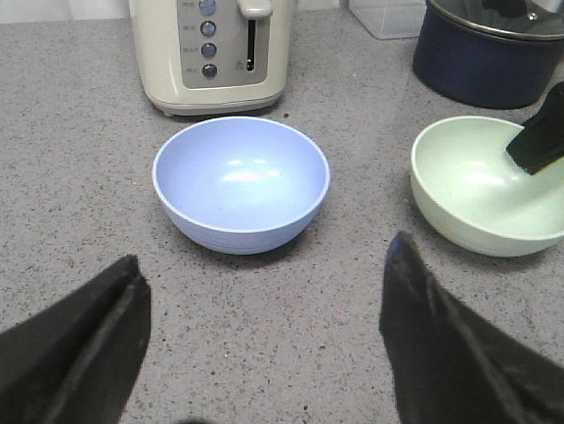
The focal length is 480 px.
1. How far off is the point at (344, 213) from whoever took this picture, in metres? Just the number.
0.413
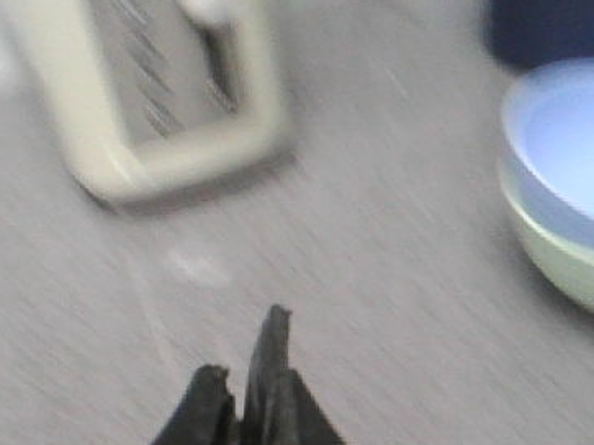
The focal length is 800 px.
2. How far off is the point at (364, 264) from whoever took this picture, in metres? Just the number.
0.450
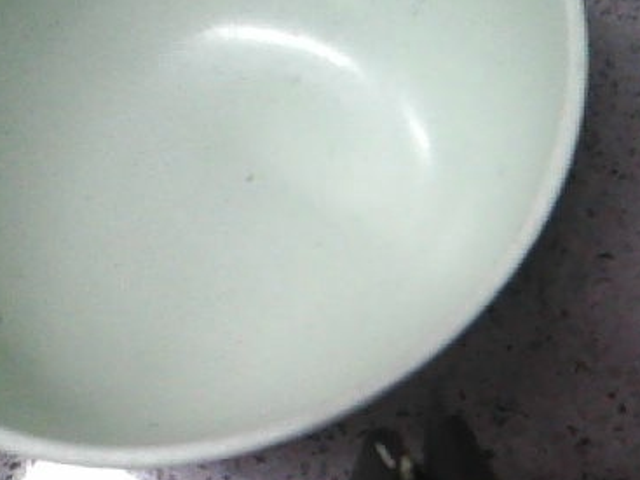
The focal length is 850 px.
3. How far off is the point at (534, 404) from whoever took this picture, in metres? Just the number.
0.162
